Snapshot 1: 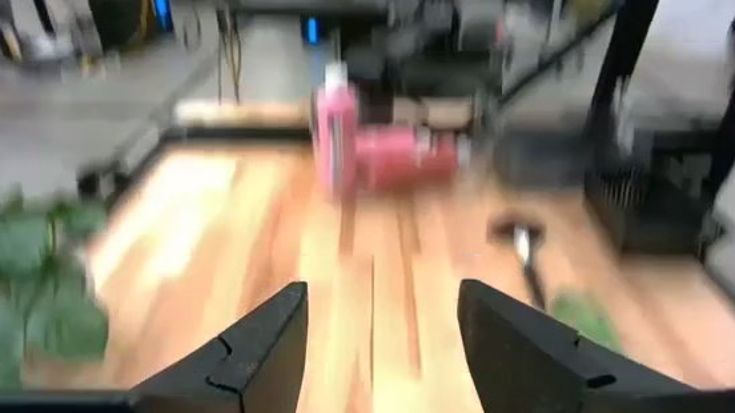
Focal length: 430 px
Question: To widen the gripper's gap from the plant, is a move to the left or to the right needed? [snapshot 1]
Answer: right

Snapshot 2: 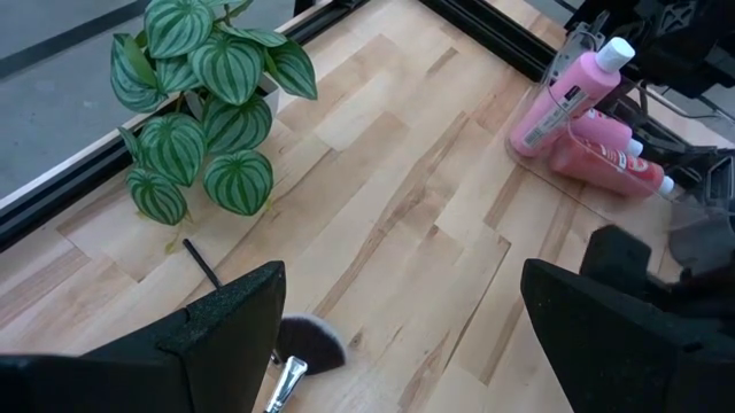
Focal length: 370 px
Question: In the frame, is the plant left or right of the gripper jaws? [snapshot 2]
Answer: left

